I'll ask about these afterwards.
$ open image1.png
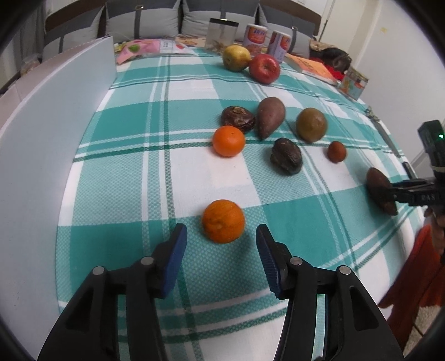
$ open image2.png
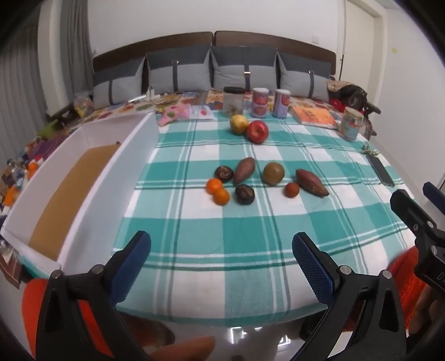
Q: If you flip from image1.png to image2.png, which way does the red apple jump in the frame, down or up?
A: down
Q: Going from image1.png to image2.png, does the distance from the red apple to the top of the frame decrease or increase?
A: increase
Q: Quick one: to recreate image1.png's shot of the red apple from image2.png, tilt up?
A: no
